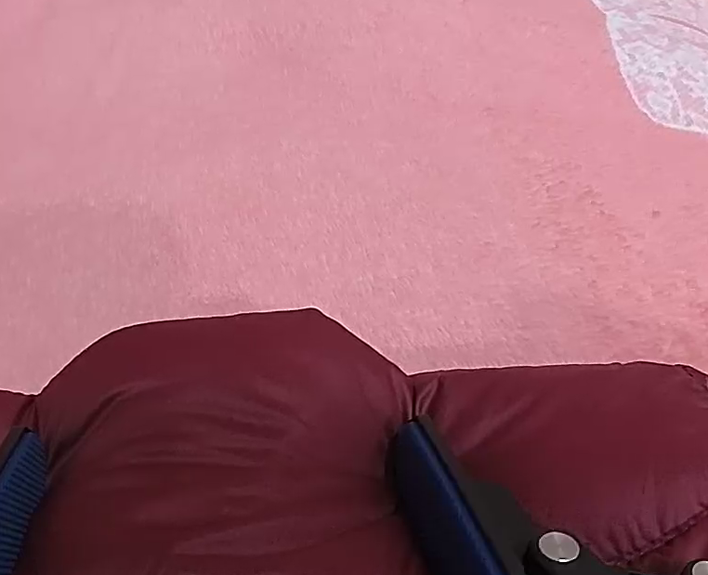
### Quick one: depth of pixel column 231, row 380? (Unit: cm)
12.2

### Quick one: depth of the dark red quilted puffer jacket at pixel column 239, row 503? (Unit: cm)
10.5

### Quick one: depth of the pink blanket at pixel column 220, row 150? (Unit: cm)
21.5

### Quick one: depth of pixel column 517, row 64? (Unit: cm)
26.1

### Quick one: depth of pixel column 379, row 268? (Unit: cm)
18.3

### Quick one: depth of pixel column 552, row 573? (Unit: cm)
7.4

